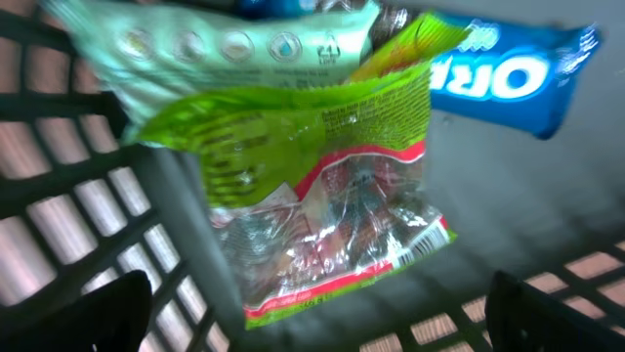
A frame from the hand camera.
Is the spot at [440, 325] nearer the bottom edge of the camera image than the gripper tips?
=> Yes.
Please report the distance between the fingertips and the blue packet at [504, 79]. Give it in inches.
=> It measures 5.8 in.
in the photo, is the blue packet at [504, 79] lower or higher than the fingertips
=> In the photo, the blue packet at [504, 79] appears higher than the fingertips.
